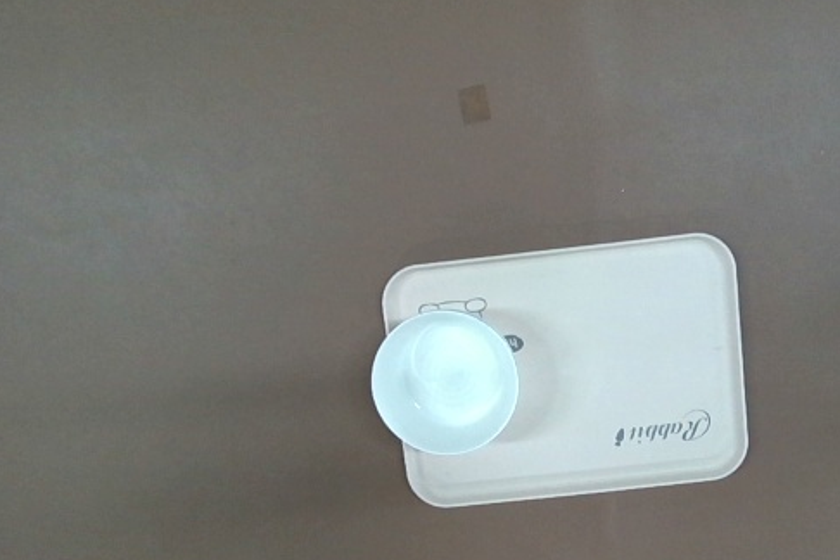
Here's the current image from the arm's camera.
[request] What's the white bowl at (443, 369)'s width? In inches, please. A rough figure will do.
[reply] about 5in
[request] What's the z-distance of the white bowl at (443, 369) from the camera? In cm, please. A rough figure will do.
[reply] about 58cm
